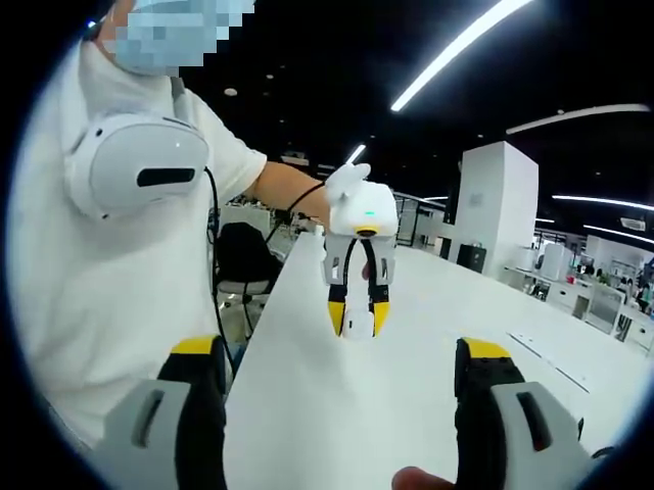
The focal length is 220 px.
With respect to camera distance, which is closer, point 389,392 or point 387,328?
point 389,392

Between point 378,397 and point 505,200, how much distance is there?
3.211 meters

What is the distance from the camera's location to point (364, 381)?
0.242 metres

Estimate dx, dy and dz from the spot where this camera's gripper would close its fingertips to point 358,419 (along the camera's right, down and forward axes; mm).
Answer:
(9, 127, 48)

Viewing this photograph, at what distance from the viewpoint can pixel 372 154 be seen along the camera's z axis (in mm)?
4693

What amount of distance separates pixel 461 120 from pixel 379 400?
11.859ft

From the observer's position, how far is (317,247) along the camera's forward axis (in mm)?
1190

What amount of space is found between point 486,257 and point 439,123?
2.201 metres

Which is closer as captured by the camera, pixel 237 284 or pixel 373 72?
pixel 237 284

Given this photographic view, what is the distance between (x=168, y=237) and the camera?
0.604 ft

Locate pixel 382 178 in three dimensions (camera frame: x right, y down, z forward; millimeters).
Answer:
(1148, -1824, 5352)

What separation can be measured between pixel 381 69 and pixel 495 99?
1.519 meters

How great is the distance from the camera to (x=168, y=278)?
0.181 meters

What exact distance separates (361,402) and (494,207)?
3242mm

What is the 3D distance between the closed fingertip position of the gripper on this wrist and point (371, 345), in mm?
236

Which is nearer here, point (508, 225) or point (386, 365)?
point (386, 365)

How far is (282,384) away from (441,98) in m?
3.276

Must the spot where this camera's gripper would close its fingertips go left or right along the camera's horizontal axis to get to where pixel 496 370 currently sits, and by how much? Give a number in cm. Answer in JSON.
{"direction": "right", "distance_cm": 5.6}

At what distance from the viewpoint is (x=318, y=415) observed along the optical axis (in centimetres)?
17.4

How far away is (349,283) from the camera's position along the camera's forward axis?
65.8cm

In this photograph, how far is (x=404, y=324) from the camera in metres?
0.427

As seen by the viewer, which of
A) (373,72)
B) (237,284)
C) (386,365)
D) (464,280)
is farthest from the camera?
(373,72)

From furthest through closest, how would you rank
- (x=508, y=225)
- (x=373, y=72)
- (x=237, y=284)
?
1. (x=508, y=225)
2. (x=373, y=72)
3. (x=237, y=284)

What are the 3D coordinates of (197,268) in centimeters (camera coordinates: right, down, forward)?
(-19.0, 2.9, 24.6)

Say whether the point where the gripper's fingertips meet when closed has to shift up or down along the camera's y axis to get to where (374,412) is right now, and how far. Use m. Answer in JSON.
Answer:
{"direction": "down", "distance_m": 0.129}

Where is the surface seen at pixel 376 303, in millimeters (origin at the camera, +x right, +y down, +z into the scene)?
(47, 69, 257)

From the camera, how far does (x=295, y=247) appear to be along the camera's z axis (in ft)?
3.550
